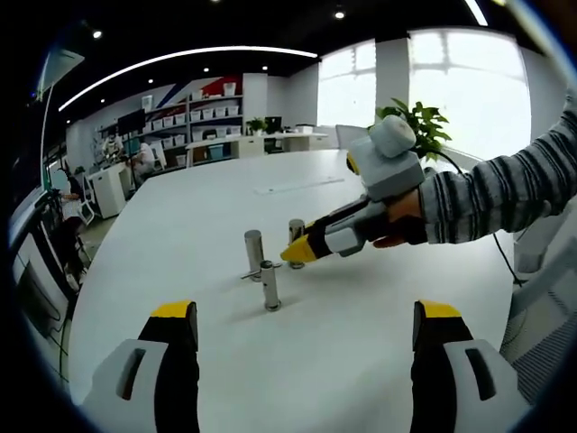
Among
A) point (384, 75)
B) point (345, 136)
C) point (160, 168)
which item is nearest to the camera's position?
point (345, 136)

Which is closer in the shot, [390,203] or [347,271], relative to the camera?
[390,203]

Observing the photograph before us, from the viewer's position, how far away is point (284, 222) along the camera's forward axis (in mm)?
360

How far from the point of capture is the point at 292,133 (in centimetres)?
347.4

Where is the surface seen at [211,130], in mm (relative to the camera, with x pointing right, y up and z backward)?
(-2303, 2324, -4153)

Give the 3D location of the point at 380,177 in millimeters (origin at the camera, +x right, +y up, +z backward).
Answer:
(71, 38, -156)

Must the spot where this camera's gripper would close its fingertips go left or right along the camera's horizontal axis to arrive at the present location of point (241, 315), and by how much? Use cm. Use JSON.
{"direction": "left", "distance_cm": 6.7}

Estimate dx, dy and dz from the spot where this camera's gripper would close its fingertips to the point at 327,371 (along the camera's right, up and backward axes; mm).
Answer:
(20, -73, -12)

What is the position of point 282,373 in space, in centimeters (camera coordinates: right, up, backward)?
(-1.5, -13.2, -12.6)

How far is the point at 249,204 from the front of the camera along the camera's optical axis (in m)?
0.434

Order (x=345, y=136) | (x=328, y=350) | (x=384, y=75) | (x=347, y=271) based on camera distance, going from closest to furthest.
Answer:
(x=328, y=350), (x=347, y=271), (x=345, y=136), (x=384, y=75)

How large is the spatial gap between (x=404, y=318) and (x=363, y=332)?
0.053 metres

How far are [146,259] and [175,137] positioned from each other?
5.002 m

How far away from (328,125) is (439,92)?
260.9 cm

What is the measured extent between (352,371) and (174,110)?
563.4 cm

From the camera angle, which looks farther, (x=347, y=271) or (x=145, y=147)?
(x=145, y=147)

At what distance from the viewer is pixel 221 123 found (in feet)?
13.830

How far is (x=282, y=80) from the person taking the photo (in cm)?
467.5

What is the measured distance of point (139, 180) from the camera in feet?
8.837

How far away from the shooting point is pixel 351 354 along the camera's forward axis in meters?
0.141

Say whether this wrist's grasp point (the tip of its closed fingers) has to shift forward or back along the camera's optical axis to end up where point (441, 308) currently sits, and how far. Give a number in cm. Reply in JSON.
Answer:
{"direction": "back", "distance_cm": 4.0}

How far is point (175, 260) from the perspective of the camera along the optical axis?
248mm

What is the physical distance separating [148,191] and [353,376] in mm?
803

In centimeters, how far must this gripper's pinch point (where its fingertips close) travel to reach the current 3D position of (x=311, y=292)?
10.2

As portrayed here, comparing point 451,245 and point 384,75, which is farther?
point 384,75

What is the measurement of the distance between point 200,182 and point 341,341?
65.1cm

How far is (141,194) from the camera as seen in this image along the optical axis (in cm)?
53.3
